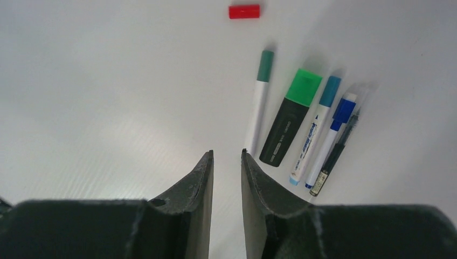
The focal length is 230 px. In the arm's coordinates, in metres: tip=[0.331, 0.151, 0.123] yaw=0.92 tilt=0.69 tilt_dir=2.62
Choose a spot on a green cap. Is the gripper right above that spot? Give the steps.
Green cap: at (303, 87)
Where the gripper would land: (238, 124)
Error right in the image ≈ 0.065 m
Error up in the image ≈ 0.040 m
Image right, in the arm's axes = (cos(yaw), sin(yaw)) = (cos(0.92), sin(0.92)) = (0.606, 0.796)
Image up, in the arm's axes = (-sin(yaw), cos(yaw)) = (-0.796, 0.606)
Move = error right * image right + error up * image up = 0.065 * (0.606, 0.796) + 0.040 * (-0.796, 0.606) = (0.008, 0.076) m
New position = tip + move = (0.331, 0.151) + (0.008, 0.076) = (0.339, 0.227) m
Length of the move = sqrt(0.008^2 + 0.076^2) = 0.076 m
Lined up (within 0.02 m)? 0.076 >= 0.02, so no
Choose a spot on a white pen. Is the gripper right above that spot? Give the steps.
White pen: at (346, 105)
Where the gripper would land: (238, 124)
Error right in the image ≈ 0.108 m
Error up in the image ≈ 0.023 m
Image right, in the arm's axes = (cos(yaw), sin(yaw)) = (cos(0.92), sin(0.92)) = (0.606, 0.796)
Image up, in the arm's axes = (-sin(yaw), cos(yaw)) = (-0.796, 0.606)
Move = error right * image right + error up * image up = 0.108 * (0.606, 0.796) + 0.023 * (-0.796, 0.606) = (0.047, 0.100) m
New position = tip + move = (0.331, 0.151) + (0.047, 0.100) = (0.378, 0.251) m
Length of the move = sqrt(0.047^2 + 0.100^2) = 0.110 m
Lined up (within 0.02 m)? 0.110 >= 0.02, so no
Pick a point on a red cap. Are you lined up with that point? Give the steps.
Red cap: at (240, 12)
Where the gripper would land: (238, 124)
Error right in the image ≈ 0.001 m
Error up in the image ≈ 0.113 m
Image right, in the arm's axes = (cos(yaw), sin(yaw)) = (cos(0.92), sin(0.92)) = (0.606, 0.796)
Image up, in the arm's axes = (-sin(yaw), cos(yaw)) = (-0.796, 0.606)
Move = error right * image right + error up * image up = 0.001 * (0.606, 0.796) + 0.113 * (-0.796, 0.606) = (-0.089, 0.069) m
New position = tip + move = (0.331, 0.151) + (-0.089, 0.069) = (0.242, 0.220) m
Length of the move = sqrt((-0.089)^2 + 0.069^2) = 0.113 m
Lined up (within 0.02 m)? 0.113 >= 0.02, so no
